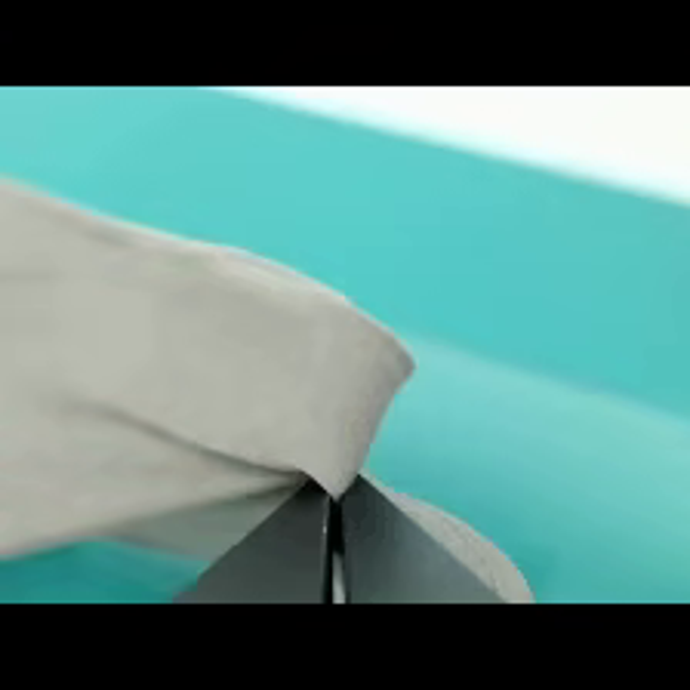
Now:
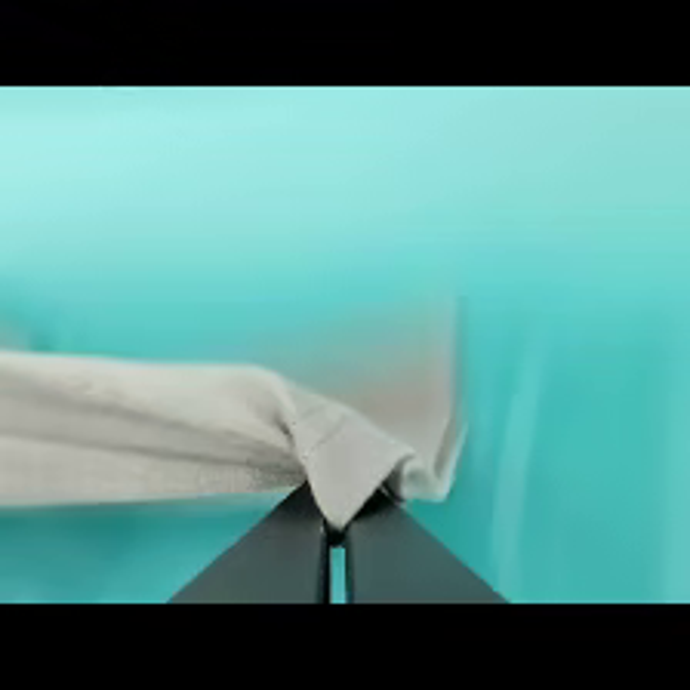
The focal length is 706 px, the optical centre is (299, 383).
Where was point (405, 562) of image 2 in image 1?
on the gripper
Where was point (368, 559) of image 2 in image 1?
on the gripper
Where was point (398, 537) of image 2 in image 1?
on the gripper
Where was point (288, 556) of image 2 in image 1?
on the gripper
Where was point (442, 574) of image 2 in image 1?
on the gripper
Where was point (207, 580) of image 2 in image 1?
on the gripper
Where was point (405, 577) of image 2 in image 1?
on the gripper
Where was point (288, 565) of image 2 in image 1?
on the gripper
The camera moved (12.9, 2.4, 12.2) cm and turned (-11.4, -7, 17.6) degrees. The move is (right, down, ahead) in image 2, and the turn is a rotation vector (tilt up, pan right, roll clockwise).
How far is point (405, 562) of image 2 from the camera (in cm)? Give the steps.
Match in image 1: it moves with the camera, so can't triangulate
Depth ≈ 11.5 cm
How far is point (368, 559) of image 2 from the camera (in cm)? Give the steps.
Match in image 1: it moves with the camera, so can't triangulate
Depth ≈ 11.9 cm
